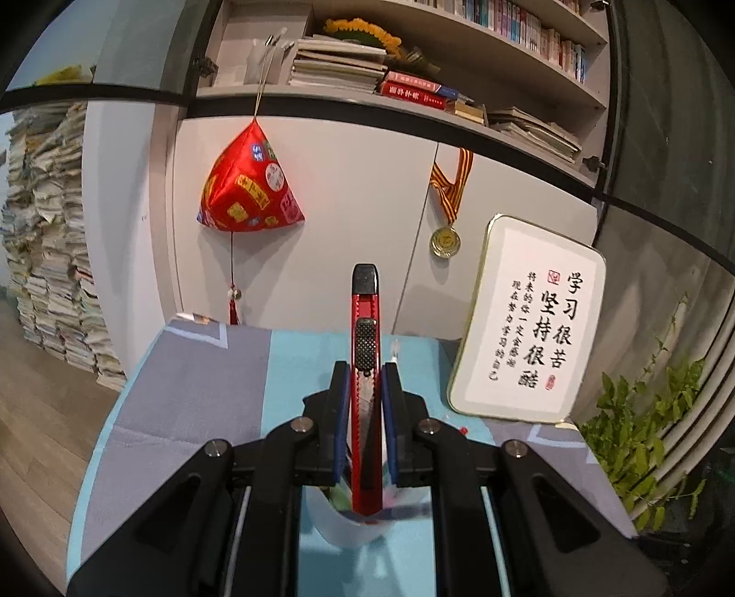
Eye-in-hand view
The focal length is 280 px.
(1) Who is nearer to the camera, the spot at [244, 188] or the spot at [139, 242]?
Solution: spot at [244, 188]
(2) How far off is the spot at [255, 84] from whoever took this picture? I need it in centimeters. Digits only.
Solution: 38.4
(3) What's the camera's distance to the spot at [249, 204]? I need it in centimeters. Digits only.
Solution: 36.5
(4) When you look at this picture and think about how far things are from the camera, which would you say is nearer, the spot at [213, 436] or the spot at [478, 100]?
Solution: spot at [213, 436]
